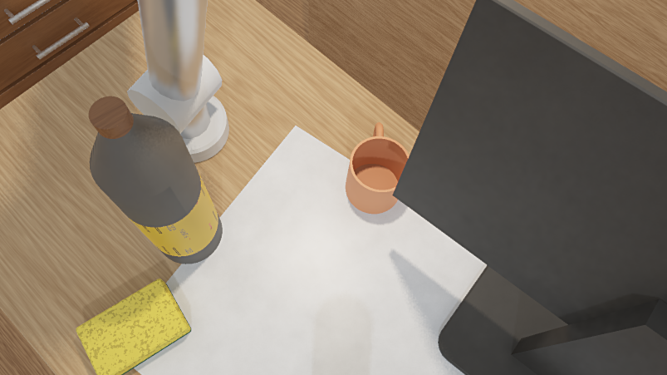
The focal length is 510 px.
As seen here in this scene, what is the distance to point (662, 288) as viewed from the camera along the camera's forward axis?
389mm

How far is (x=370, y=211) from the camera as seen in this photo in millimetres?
704

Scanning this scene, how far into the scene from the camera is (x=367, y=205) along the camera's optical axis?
68.6 cm

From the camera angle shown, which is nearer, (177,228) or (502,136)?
(502,136)

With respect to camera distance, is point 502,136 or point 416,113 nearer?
point 502,136

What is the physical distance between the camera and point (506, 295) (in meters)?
0.667

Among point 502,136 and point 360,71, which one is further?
point 360,71

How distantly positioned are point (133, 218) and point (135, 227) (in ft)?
0.623

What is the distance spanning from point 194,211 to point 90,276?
22.1cm

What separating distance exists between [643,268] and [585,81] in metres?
0.175

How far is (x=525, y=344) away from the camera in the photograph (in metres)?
0.615

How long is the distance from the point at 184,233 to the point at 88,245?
195mm

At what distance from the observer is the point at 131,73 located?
0.778m

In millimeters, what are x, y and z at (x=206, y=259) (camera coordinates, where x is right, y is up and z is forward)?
(-168, -95, 674)

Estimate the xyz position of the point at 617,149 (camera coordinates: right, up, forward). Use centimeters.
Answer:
(17.2, 2.3, 31.5)

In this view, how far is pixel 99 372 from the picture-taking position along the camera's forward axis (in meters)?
0.586

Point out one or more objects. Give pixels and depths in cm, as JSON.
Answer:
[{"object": "sponge", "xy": [133, 331], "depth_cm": 60.6}, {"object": "mug", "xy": [375, 172], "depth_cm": 73.1}, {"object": "bottle", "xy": [154, 180], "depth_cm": 45.0}]

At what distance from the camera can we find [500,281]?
26.53 inches
